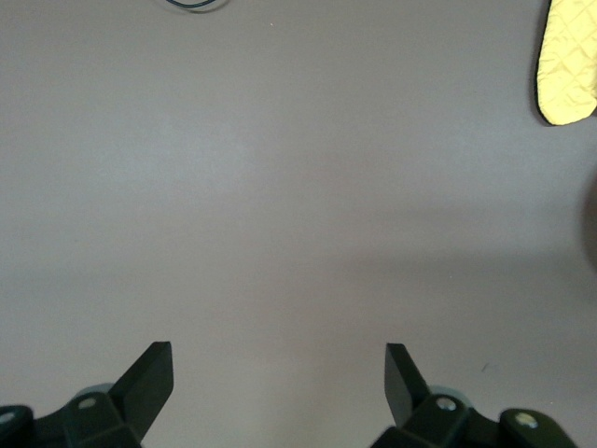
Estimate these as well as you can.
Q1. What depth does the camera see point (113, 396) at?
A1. around 11.6 cm

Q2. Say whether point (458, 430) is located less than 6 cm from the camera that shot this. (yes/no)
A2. no

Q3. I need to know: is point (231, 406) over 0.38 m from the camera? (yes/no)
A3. yes

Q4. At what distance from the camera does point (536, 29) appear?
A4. around 56.2 cm

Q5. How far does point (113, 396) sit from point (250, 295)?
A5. around 51.3 cm

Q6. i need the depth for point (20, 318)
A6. around 63.8 cm

